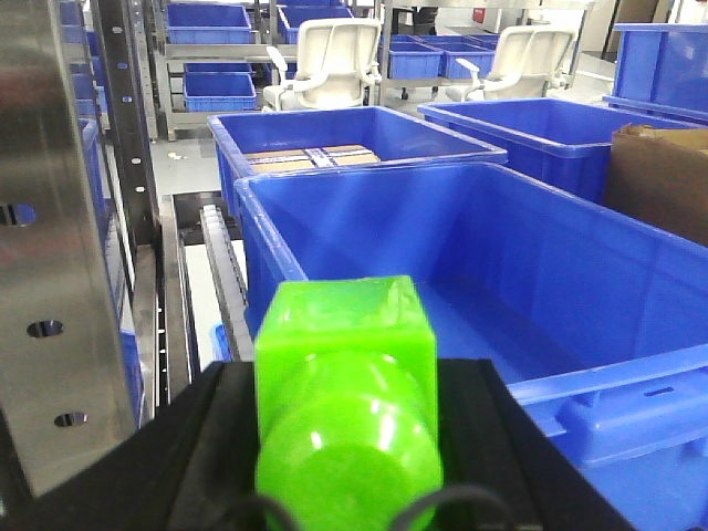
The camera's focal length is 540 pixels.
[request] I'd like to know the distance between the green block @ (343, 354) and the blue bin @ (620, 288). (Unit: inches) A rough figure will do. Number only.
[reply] 18
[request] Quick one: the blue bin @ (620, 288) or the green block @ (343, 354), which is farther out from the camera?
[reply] blue bin
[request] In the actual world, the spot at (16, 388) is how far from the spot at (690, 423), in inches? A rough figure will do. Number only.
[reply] 12
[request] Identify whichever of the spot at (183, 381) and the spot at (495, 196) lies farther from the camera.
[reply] spot at (495, 196)
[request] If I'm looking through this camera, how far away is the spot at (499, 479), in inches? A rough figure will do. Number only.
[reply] 3
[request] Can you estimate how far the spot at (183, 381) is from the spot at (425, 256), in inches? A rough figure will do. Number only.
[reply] 13
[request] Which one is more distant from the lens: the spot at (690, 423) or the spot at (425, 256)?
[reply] spot at (425, 256)
